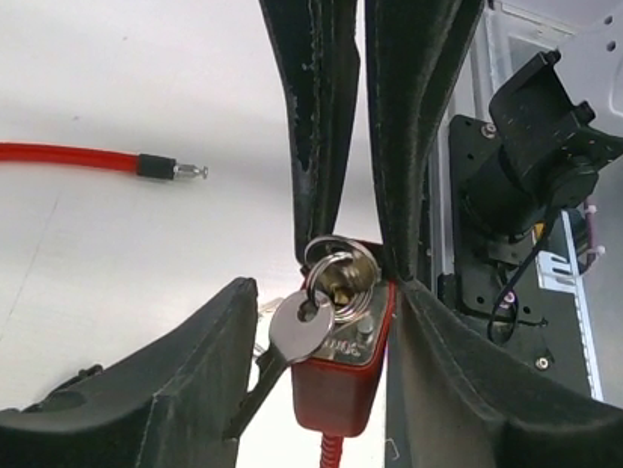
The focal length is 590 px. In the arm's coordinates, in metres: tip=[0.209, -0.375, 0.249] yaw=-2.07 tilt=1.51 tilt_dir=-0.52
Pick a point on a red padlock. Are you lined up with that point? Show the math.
Red padlock: pixel (337, 382)
Spot straight below the gripper: (323, 289)
Offset right in the image ≈ -0.002 m
Offset up in the image ≈ -0.031 m
Image right, in the arm's axes = (cos(yaw), sin(yaw)) = (cos(-2.07), sin(-2.07)) = (-0.479, -0.878)
Image up, in the arm's axes = (-sin(yaw), cos(yaw)) = (0.878, -0.479)
Move = offset right × image right + offset up × image up = -0.002 × (-0.479, -0.878) + (-0.031) × (0.878, -0.479) = (-0.026, 0.017) m
New position = tip + move = (0.209, -0.375) + (-0.026, 0.017) = (0.183, -0.358) m
Distance to move = √((-0.026)² + 0.017²) = 0.031 m
Lined up (within 0.02 m)? 0.031 ≥ 0.02, so no
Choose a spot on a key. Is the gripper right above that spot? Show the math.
Key: pixel (299, 328)
Spot straight below the gripper: (323, 289)
Offset right in the image ≈ -0.012 m
Offset up in the image ≈ -0.024 m
Image right, in the arm's axes = (cos(yaw), sin(yaw)) = (cos(-2.07), sin(-2.07)) = (-0.479, -0.878)
Image up, in the arm's axes = (-sin(yaw), cos(yaw)) = (0.878, -0.479)
Move = offset right × image right + offset up × image up = -0.012 × (-0.479, -0.878) + (-0.024) × (0.878, -0.479) = (-0.015, 0.022) m
New position = tip + move = (0.209, -0.375) + (-0.015, 0.022) = (0.194, -0.353) m
Distance to move = √((-0.015)² + 0.022²) = 0.027 m
Lined up (within 0.02 m)? 0.027 ≥ 0.02, so no
